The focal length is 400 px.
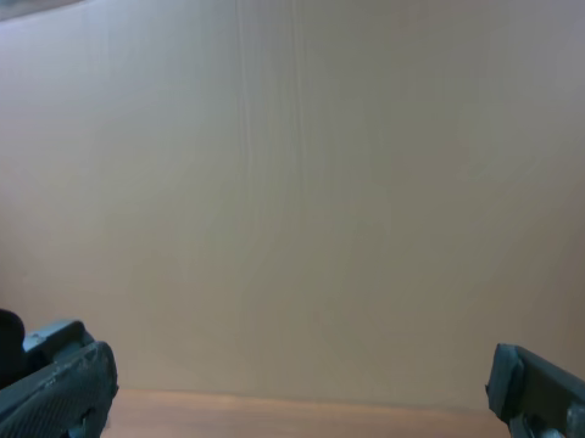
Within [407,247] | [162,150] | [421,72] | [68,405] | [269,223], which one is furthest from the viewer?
[162,150]

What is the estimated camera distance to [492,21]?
1.692 ft

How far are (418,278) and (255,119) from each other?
1.181 feet

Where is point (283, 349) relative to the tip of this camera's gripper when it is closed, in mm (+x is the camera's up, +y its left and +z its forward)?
(-194, 19, 595)

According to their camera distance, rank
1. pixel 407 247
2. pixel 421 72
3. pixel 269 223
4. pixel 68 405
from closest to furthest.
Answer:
pixel 68 405
pixel 421 72
pixel 407 247
pixel 269 223

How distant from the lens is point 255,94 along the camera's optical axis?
0.638m

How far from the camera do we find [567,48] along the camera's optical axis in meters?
0.494

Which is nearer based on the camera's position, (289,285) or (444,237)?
(444,237)

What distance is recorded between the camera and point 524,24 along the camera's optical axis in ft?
1.656

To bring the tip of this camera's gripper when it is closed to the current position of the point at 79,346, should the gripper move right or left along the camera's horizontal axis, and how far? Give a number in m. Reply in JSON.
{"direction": "left", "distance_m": 0.259}

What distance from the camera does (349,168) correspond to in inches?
23.90

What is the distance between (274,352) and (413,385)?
238mm

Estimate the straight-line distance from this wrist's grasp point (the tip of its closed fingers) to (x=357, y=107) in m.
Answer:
0.543

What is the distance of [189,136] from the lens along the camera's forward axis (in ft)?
2.250

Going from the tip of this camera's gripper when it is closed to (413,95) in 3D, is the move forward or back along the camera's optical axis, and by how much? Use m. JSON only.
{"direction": "forward", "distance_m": 0.467}

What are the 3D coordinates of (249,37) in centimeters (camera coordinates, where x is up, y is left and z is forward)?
(28.9, 6.8, 62.7)

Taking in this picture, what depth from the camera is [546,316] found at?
1.799ft

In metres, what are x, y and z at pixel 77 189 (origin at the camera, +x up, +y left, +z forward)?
(0.058, 0.417, 0.781)

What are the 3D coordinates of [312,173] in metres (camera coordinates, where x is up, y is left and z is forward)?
(0.072, -0.033, 0.627)

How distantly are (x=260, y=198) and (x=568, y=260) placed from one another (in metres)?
0.466

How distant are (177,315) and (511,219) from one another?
59.3cm

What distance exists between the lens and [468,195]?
55.9cm

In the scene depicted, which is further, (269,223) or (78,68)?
(78,68)

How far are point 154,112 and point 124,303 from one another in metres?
0.373

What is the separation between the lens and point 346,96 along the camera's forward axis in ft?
1.944

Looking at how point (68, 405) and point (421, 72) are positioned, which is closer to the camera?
point (68, 405)

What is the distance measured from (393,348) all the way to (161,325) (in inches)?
17.08
